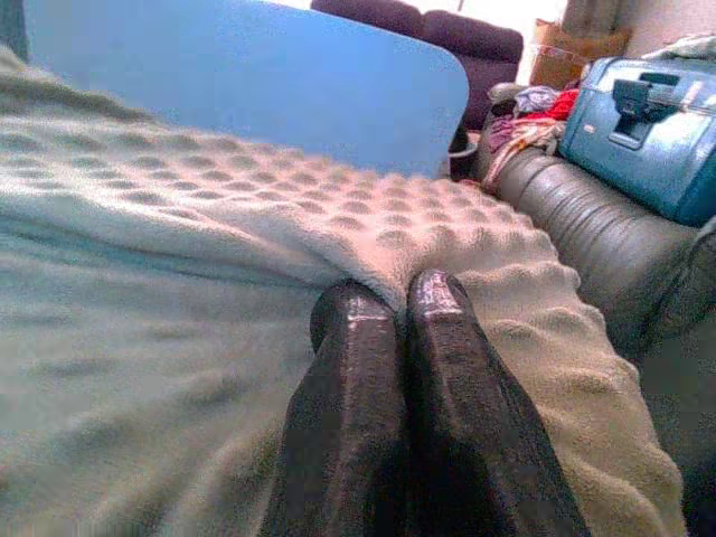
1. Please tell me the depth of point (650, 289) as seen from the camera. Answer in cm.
69.6 centimeters
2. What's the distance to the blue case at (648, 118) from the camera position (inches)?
34.1 inches
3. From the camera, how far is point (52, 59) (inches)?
14.4 inches
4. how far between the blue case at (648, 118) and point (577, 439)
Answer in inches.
38.6 inches
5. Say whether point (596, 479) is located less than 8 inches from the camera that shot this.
yes
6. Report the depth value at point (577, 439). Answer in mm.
91 millimeters
